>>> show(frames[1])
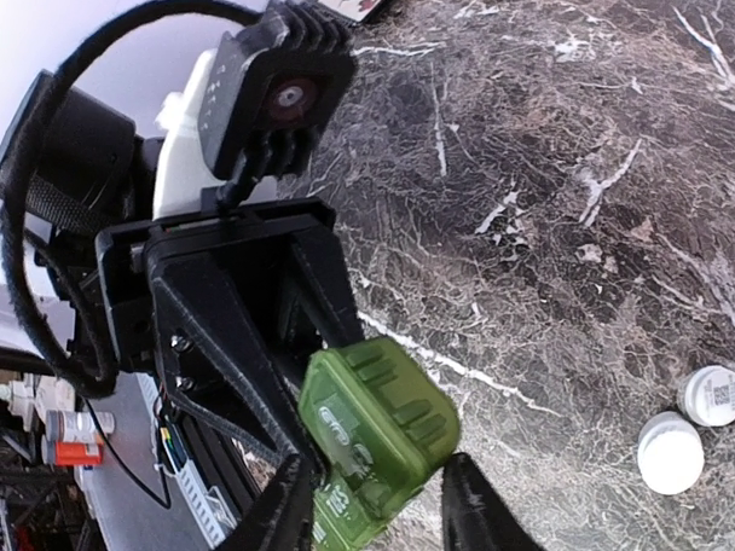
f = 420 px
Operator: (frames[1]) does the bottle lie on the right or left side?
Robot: right
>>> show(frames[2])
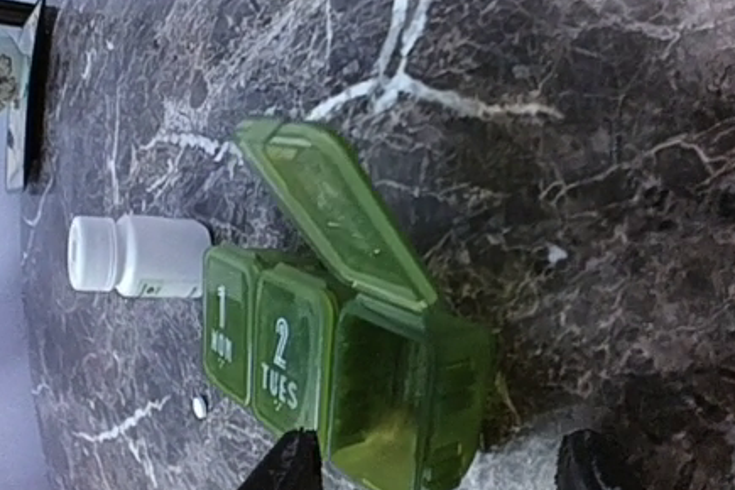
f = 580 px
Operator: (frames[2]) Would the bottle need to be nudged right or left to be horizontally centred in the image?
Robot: right
